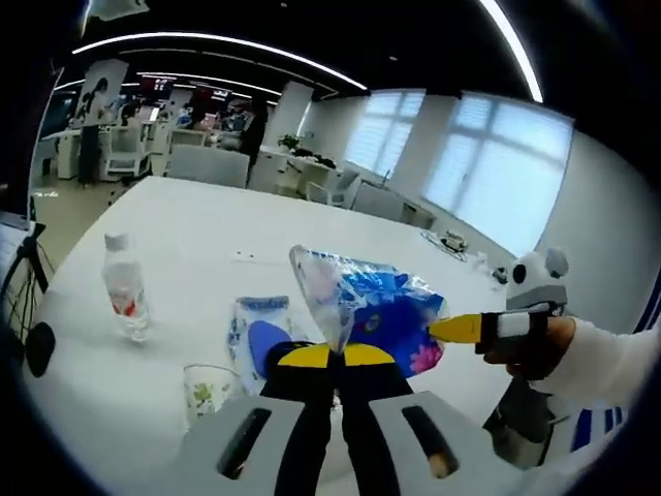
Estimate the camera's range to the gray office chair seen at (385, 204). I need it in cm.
176.8

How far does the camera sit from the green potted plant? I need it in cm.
342.3

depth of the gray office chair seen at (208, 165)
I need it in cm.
92.4

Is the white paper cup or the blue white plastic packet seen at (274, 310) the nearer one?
white paper cup

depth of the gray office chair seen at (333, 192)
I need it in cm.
281.7

